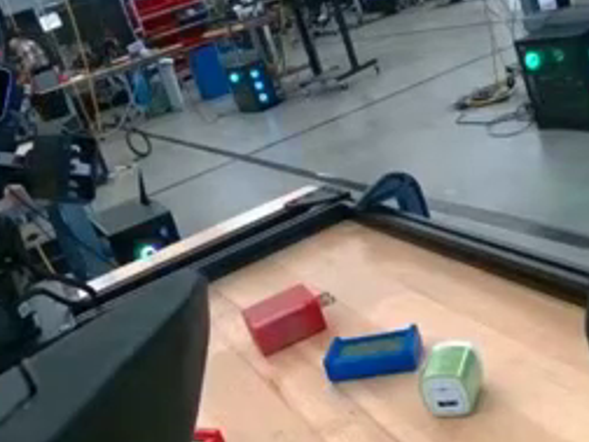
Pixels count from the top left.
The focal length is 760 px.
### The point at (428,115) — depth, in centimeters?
About 483.3 centimeters

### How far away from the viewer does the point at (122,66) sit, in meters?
About 5.361 meters

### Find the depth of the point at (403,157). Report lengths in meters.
About 4.192 meters

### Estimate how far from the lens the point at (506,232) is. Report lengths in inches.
About 111.9 inches

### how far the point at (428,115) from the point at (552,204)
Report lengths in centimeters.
About 200.6 centimeters

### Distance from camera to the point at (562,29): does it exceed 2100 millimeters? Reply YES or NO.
YES

